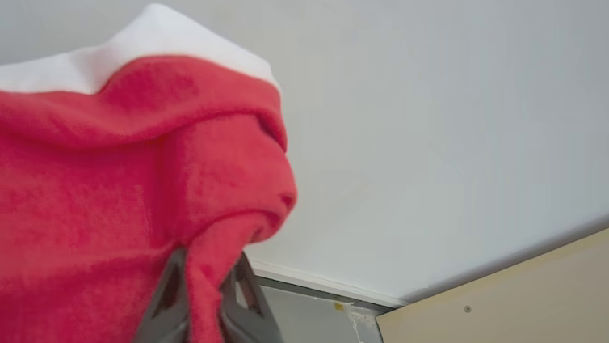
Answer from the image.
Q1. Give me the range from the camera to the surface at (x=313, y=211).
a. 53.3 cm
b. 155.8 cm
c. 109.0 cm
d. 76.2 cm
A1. a.

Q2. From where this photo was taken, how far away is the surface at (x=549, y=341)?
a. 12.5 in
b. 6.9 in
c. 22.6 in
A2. c.

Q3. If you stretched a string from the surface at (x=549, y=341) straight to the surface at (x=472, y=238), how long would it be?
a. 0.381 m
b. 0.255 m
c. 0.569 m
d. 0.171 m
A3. d.

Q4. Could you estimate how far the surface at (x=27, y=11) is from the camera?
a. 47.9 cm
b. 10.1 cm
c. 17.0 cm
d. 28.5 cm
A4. d.

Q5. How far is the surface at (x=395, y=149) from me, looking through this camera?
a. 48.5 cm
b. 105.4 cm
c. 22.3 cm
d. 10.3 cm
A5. a.

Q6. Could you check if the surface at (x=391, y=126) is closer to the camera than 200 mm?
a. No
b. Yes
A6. a.

